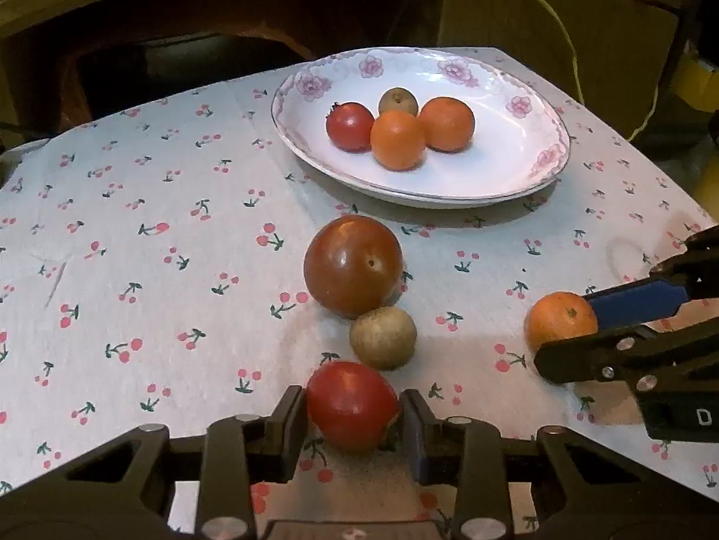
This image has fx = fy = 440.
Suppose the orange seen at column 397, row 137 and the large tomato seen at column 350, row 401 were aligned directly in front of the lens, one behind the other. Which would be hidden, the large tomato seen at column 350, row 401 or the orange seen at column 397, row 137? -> The orange
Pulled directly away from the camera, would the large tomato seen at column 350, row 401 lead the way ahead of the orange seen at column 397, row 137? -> No
